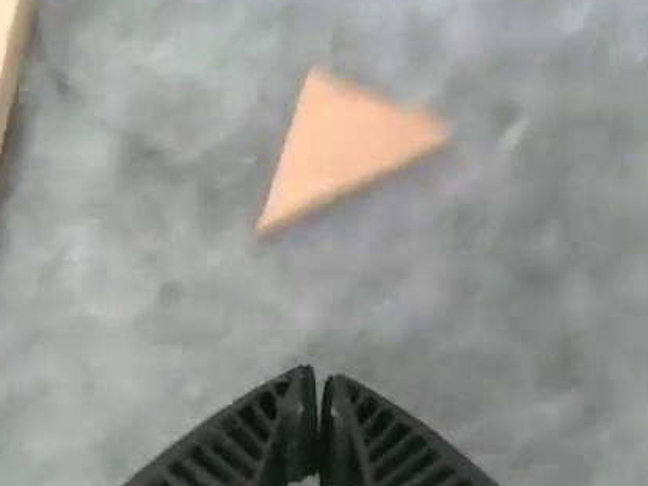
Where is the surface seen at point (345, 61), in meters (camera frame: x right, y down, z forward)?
(0.005, -0.040, 0.157)

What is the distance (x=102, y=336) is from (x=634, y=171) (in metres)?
0.123

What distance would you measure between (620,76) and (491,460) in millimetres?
95

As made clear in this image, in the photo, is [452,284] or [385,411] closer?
[385,411]

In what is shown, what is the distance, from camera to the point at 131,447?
0.136m

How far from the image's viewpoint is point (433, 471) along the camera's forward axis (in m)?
0.099

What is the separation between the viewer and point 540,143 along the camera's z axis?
16.1cm

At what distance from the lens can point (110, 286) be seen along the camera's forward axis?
142 millimetres

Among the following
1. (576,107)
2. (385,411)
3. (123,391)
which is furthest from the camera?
(576,107)

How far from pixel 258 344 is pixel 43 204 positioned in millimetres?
50

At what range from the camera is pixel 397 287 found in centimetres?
15.0

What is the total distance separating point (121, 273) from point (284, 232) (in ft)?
0.109

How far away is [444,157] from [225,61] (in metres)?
0.051

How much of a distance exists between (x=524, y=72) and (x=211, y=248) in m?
0.082

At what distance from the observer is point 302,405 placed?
11.7cm

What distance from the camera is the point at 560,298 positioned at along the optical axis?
0.508 ft

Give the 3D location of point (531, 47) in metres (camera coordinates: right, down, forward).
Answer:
(0.048, -0.045, 0.164)

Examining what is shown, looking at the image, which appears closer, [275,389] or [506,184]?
[275,389]

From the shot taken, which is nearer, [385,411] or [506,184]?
[385,411]

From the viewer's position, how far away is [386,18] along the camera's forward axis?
16.1 cm

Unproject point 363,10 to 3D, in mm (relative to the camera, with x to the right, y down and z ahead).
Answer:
(9, -52, 160)

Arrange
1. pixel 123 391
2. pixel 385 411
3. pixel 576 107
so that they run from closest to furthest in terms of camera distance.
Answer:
pixel 385 411, pixel 123 391, pixel 576 107

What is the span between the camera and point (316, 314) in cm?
14.6
